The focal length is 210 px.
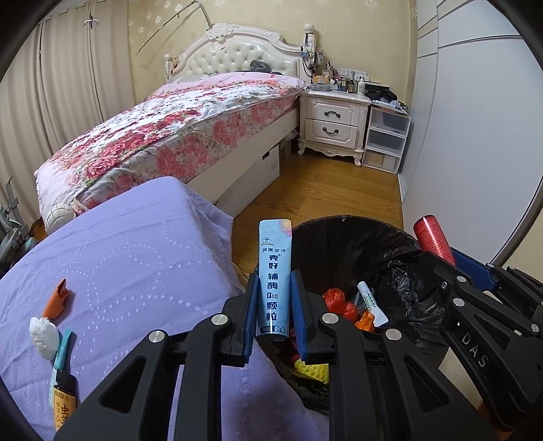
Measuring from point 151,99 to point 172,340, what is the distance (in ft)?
7.845

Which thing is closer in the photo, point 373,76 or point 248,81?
point 248,81

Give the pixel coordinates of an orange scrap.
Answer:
(58, 299)

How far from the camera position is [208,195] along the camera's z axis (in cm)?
82.4

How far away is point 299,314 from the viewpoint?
0.282 ft

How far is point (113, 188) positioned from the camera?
412mm

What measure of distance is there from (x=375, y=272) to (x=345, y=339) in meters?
0.305

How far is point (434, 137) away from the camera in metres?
0.689

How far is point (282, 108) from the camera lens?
3.869 feet

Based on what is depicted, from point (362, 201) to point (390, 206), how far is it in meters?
0.190

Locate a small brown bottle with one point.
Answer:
(64, 400)

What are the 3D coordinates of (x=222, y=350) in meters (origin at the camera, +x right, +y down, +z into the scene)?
(-0.018, 0.044, 0.063)

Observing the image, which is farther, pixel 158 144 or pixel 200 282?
pixel 158 144

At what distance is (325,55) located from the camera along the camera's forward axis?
1.325 metres

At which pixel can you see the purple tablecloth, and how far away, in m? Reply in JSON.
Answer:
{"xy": [119, 258], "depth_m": 0.173}

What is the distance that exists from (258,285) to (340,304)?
22.6cm

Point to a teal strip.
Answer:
(63, 349)

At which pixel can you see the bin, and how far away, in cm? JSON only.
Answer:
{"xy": [400, 248], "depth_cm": 28.6}

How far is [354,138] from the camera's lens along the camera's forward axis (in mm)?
1392

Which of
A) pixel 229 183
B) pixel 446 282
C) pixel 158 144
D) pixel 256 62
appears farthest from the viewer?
pixel 256 62

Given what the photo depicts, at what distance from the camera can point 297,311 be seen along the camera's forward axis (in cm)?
8.9

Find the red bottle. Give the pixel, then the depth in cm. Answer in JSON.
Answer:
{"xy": [432, 237], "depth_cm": 12.5}

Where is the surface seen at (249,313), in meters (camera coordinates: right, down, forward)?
(-0.011, 0.037, 0.084)
